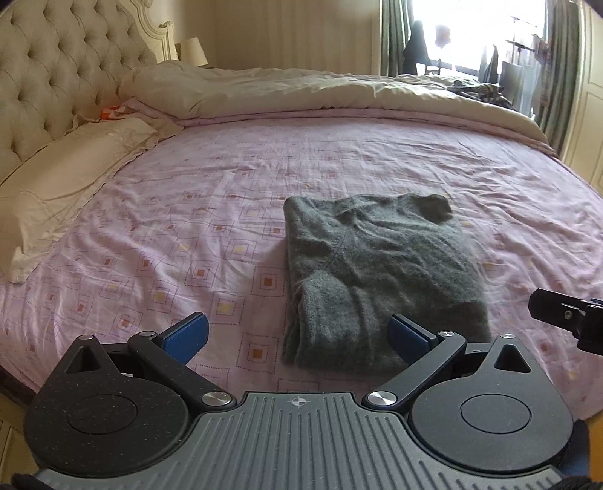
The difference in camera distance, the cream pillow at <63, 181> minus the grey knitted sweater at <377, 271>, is 8.1 in.
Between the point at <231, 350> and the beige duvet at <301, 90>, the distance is 31.7 in.
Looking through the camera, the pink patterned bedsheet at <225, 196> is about 17.0 in away.
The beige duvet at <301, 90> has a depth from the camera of 30.6 in.
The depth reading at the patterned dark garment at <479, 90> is 35.9 in.
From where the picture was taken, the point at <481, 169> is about 19.8 in away.
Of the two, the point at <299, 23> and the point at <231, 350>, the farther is the point at <299, 23>.
